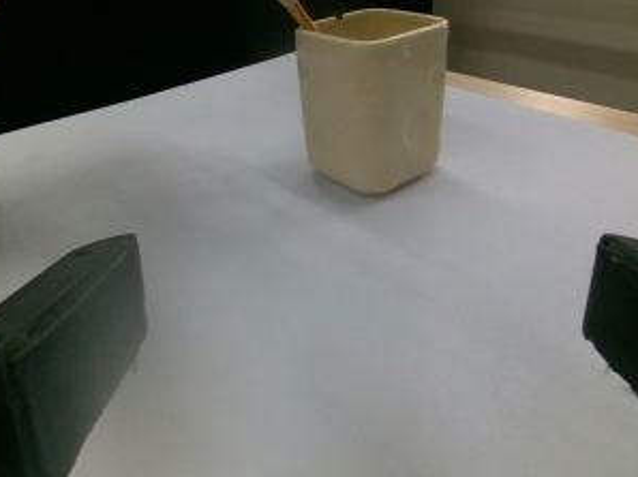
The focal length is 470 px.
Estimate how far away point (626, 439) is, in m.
0.176
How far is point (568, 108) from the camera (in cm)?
48.5
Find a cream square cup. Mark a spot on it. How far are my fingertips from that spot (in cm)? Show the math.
Where the fingertips would meet: at (359, 254), depth ≈ 11.2 cm
Cream square cup: at (373, 101), depth ≈ 28.7 cm
Ahead = object depth − fingertip depth = 28.7 − 11.2 = 17.5 cm
Right of the fingertips ≈ 2.3 cm
Down from the fingertips ≈ -8.2 cm
Total distance = √(ahead² + right² + down²) = √(17.5² + 2.3² + (-8.2)²) = 19.5 cm
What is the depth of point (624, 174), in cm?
33.2
